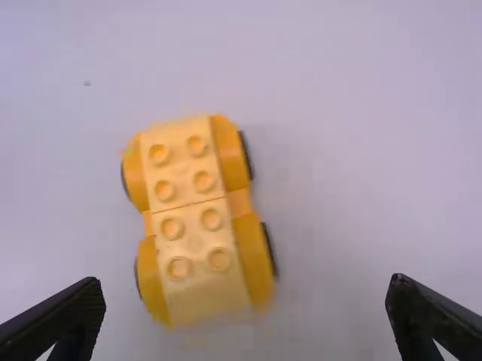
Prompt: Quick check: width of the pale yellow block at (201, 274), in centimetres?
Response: 3 cm

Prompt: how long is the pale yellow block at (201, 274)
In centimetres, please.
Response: 5 cm

